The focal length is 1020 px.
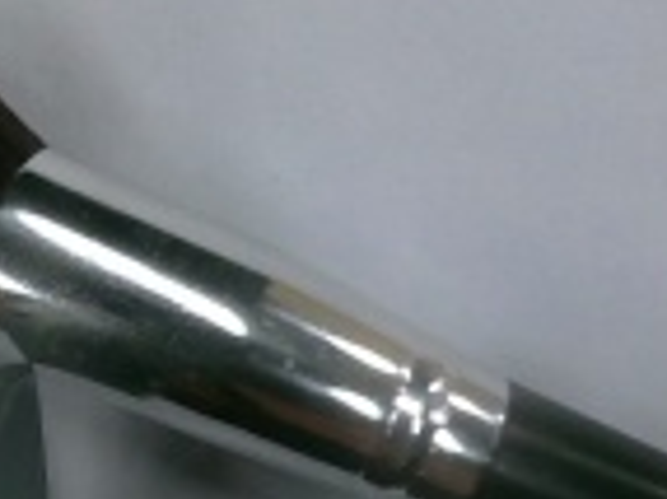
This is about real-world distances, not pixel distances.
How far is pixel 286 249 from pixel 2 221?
0.032 m

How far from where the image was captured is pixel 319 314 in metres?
0.097

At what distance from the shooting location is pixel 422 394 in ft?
0.316

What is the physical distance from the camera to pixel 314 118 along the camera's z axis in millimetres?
114

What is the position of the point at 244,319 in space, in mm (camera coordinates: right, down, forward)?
(-8, 7, 95)

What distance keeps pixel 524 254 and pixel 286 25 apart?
0.036 m

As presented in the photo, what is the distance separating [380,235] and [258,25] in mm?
27

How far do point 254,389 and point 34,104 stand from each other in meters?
0.042

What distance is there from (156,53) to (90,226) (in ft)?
0.091

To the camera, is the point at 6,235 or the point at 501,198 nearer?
the point at 6,235

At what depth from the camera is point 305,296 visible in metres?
0.097

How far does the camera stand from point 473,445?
9.6cm

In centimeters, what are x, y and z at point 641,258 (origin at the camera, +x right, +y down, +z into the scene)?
(3.5, 0.1, 11.4)

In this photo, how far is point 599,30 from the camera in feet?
0.379

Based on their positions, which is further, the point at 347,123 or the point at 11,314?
the point at 347,123

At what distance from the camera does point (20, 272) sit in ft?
0.302

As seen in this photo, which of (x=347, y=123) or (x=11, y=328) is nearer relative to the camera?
(x=11, y=328)

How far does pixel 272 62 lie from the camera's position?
114 millimetres

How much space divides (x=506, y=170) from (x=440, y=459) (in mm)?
35

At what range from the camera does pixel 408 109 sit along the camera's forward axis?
114 millimetres

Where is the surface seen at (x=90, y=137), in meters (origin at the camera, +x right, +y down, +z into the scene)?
(-0.026, -0.012, 0.113)
